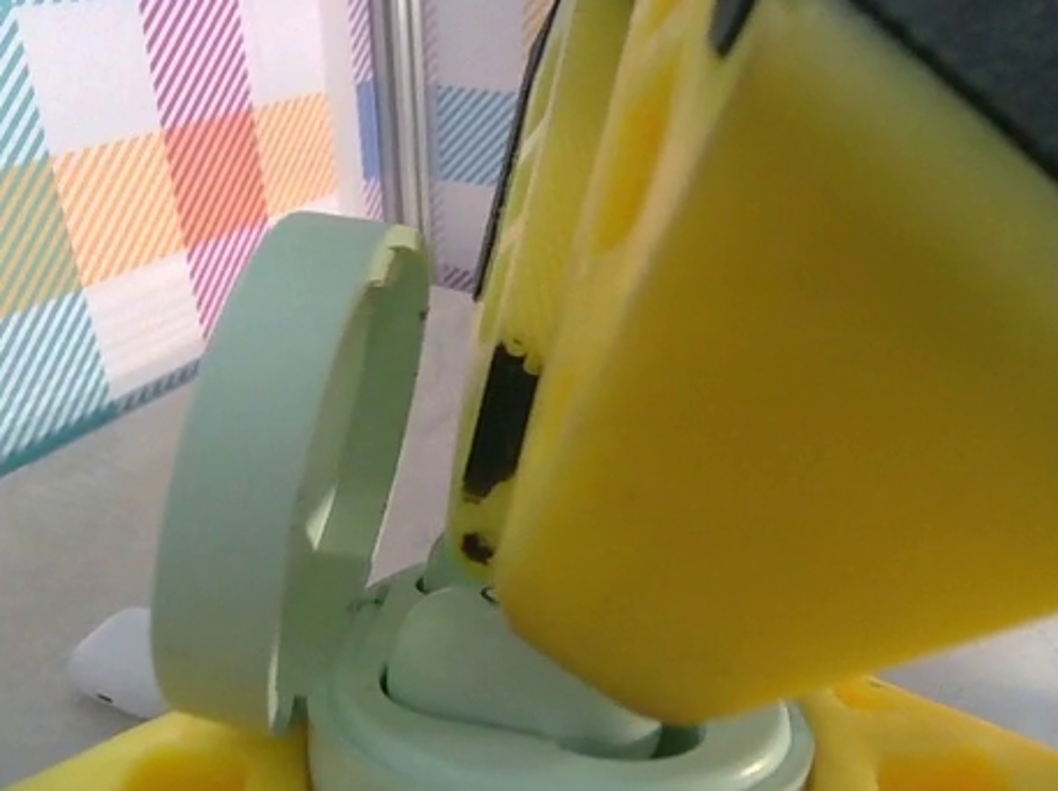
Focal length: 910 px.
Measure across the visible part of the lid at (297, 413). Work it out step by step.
Physical size ≈ 3.5 cm
Endpoints: (225, 722), (344, 218)
Size in the image = √((344 - 225)² + (722 - 218)²) = 518 px
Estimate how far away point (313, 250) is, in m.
0.061
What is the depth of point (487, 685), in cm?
6.1
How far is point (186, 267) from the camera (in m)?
0.677
